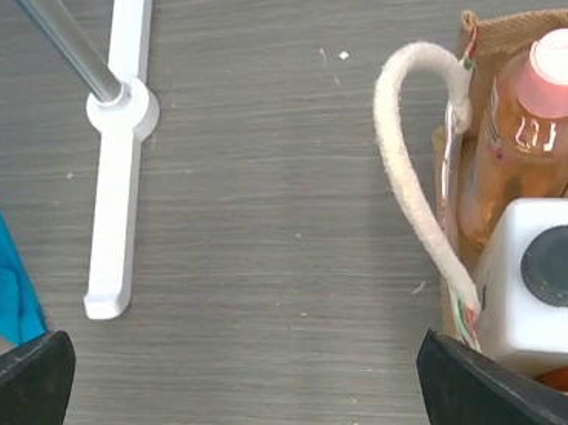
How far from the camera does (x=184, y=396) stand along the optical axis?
45.3 cm

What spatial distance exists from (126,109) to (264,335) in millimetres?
221

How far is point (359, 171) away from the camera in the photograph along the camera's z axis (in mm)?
492

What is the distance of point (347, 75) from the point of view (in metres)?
0.523

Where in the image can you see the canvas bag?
[507,26]

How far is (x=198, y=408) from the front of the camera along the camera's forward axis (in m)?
0.448

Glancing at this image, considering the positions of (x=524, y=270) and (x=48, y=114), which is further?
(x=48, y=114)

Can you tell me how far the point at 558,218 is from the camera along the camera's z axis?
0.956 feet

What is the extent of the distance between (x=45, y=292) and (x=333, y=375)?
254 millimetres

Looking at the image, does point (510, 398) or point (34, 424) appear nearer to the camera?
point (510, 398)

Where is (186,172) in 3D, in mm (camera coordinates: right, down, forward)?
(-84, -33, 517)

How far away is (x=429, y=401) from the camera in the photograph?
142 millimetres

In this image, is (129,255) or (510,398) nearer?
(510,398)

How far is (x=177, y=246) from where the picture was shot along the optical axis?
496 mm

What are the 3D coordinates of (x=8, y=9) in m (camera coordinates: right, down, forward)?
(-0.277, -0.203, 0.611)

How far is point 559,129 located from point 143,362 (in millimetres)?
335

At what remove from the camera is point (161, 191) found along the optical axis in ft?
1.689

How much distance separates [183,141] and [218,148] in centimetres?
3.3
